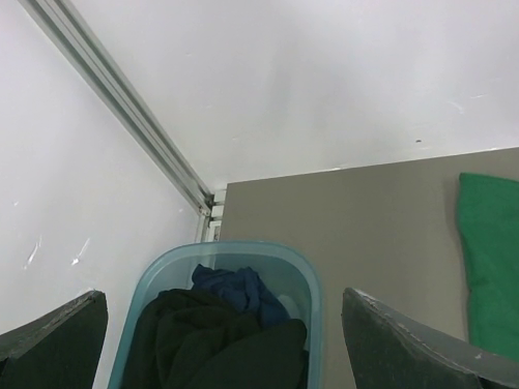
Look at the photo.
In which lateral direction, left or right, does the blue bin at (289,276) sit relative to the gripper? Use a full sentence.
For alignment with the blue bin, the direction of travel is right.
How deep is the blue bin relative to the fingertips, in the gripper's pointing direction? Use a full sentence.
The forward distance from the fingertips along the gripper's axis to the blue bin is 0.214 meters.
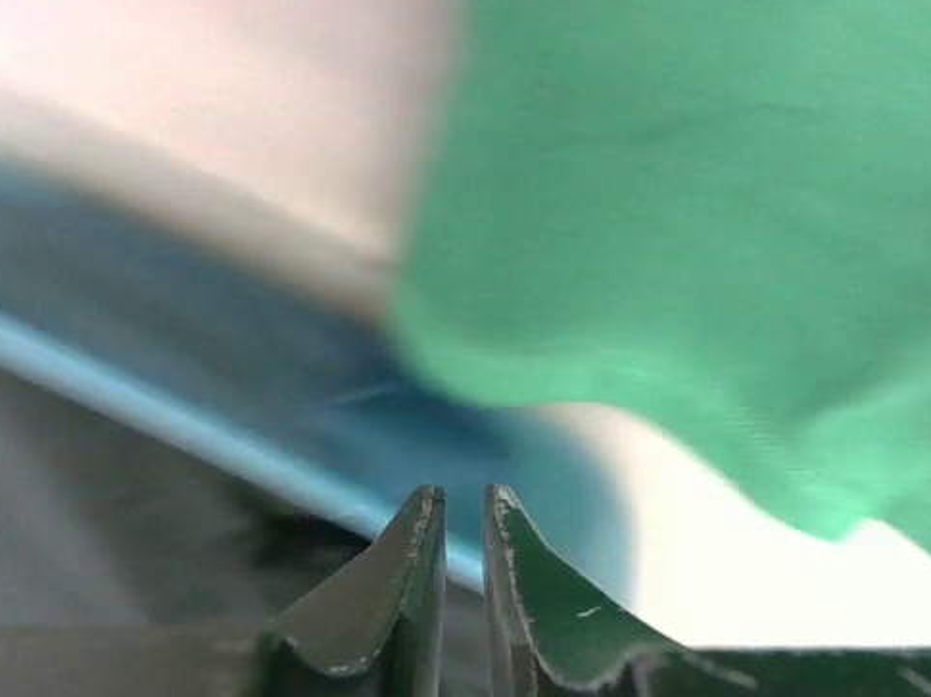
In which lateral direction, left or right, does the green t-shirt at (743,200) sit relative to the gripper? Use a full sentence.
For alignment with the green t-shirt, the direction of travel is right.
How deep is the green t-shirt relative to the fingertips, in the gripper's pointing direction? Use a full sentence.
The forward distance from the fingertips along the gripper's axis to the green t-shirt is 0.051 meters.
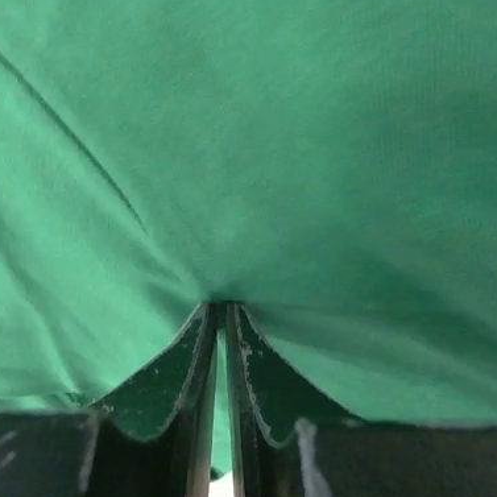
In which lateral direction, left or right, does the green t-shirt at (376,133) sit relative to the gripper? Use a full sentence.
For alignment with the green t-shirt, the direction of travel is right.
